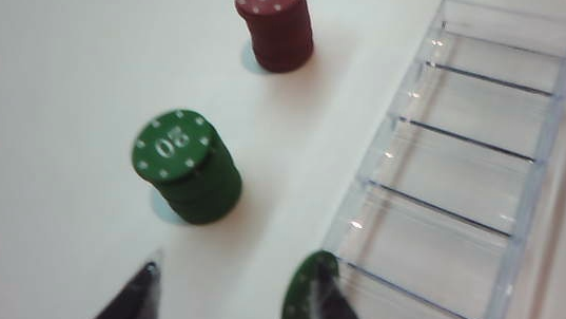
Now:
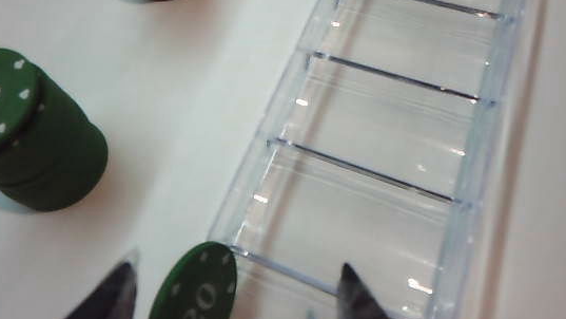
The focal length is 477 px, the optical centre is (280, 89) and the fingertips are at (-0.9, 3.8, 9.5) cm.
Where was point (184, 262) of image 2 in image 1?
[308, 260]
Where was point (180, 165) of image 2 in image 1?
[295, 196]
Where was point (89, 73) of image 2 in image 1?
[227, 126]
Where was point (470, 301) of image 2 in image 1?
[519, 314]
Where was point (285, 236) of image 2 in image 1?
[375, 254]
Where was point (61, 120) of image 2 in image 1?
[221, 160]
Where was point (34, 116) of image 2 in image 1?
[209, 156]
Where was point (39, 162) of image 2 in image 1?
[206, 187]
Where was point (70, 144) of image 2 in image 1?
[224, 176]
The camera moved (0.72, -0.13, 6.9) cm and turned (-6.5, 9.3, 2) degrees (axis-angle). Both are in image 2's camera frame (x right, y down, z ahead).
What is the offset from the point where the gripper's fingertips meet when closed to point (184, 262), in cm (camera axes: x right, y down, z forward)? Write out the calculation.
Same point in image 1: (308, 260)
Lens distortion: small
Corrected for the turn = (308, 260) rotated by (6.5, -9.3, -2) degrees = (236, 202)
Parallax in y = 202 - 262 = -60 px
Pixels from centre = 202 - 89 = 113 px
Depth = (focal length × move down - pixels from centre × move ahead) / parallax = (477 × (-0.13) - 113 × 6.9) / (-60) = (-62.01 - 779.7) / (-60) = -841.71 / (-60) = 14.0 cm
Right of the camera = (x - centre x) × depth / focal length = (184 - 280) × 14.0 / 477 = -2.8 cm
Down from the camera = (y - centre y) × depth / focal length = (262 - 89) × 14.0 / 477 = 5.1 cm
Offset = (right, down, depth) - fingertips = (-2.8, 5.1, 14.0) - (-0.9, 3.8, 9.5) = (-1.9, 1.3, 4.5) cm
If I closed now, would that point be between the fingertips? no
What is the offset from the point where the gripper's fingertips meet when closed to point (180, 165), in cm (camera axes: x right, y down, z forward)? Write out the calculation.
Same point in image 1: (295, 196)
Lens distortion: small
Corrected for the turn = (295, 196) rotated by (6.5, -9.3, -2) degrees = (220, 142)
Parallax in x = 220 - 180 = 40 px
Pixels from centre = 220 - 280 = -60 px
Depth = (focal length × move right - pixels from centre × move ahead) / parallax = (477 × 0.72 - (-60) × 6.9) / 40 = (343.44 - (-414)) / 40 = 757.44 / 40 = 18.9 cm
Right of the camera = (x - centre x) × depth / focal length = (180 - 280) × 18.9 / 477 = -4.0 cm
Down from the camera = (y - centre y) × depth / focal length = (165 - 89) × 18.9 / 477 = 3.0 cm
Offset = (right, down, depth) - fingertips = (-4.0, 3.0, 18.9) - (-0.9, 3.8, 9.5) = (-3.1, -0.8, 9.4) cm
If I closed now, would that point be between the fingertips? no
